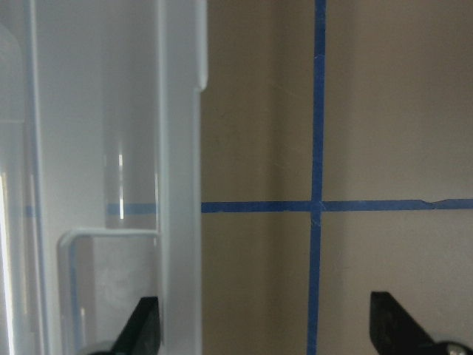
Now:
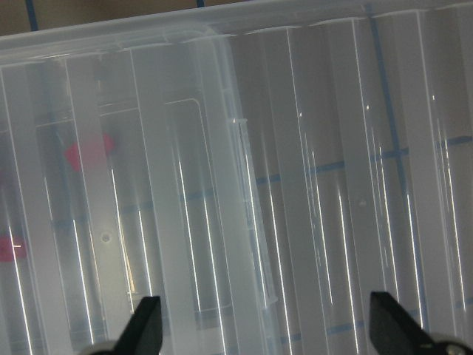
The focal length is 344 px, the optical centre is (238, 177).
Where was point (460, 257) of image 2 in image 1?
out of view
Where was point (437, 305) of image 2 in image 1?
out of view
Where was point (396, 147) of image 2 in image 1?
[316, 197]
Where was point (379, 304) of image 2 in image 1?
on the gripper
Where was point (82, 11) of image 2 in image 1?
out of view
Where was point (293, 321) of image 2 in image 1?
out of view
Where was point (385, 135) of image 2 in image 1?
[303, 176]
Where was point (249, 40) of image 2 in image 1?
out of view
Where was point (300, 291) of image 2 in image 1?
out of view
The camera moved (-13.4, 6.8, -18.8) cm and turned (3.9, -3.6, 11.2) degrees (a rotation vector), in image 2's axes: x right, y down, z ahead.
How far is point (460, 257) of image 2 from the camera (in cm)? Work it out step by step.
Match in image 1: out of view, so can't triangulate
Depth ≈ 51.2 cm
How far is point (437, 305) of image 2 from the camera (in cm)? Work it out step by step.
Match in image 1: out of view, so can't triangulate
Depth ≈ 51.4 cm
